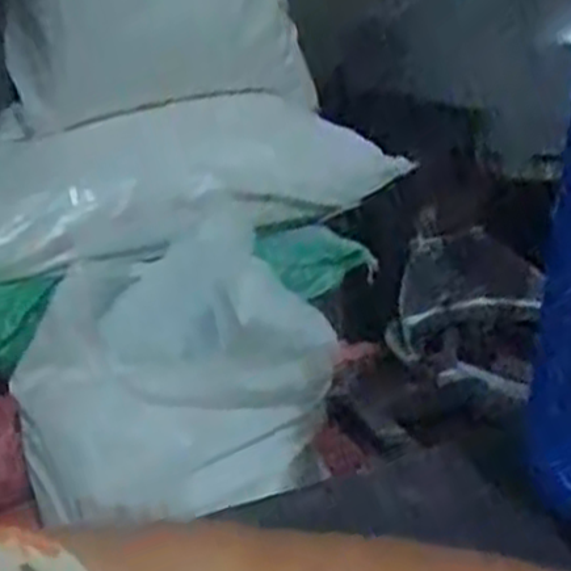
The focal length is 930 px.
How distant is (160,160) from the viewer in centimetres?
119.9

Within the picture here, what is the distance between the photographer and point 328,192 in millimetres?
1258

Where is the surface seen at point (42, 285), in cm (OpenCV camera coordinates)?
(-30.0, -0.1, 114.2)

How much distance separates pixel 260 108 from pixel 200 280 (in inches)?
10.46

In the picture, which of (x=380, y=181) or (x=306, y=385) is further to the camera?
(x=380, y=181)

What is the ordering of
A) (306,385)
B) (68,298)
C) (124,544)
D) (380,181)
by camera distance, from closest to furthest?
(124,544), (306,385), (68,298), (380,181)

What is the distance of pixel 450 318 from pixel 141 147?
67.4 cm

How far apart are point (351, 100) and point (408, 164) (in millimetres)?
162

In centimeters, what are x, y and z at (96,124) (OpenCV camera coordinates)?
(-24.7, -20.7, 123.8)

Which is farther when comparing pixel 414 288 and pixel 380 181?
pixel 414 288

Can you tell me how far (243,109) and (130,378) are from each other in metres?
0.43

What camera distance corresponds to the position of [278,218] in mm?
1235

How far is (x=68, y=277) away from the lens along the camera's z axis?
1.14 m

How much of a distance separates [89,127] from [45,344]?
30.8 cm

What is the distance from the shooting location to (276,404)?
103.7 cm

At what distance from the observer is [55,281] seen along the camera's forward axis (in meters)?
1.15

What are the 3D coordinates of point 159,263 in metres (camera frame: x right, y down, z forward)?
(-0.159, -0.027, 1.179)

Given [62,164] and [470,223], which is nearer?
[62,164]

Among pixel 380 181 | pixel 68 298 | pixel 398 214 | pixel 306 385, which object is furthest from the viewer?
pixel 398 214

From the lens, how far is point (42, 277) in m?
1.14

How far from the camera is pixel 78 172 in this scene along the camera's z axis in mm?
1157

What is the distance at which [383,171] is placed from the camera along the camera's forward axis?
4.189 feet

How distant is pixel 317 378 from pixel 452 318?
2.248 ft
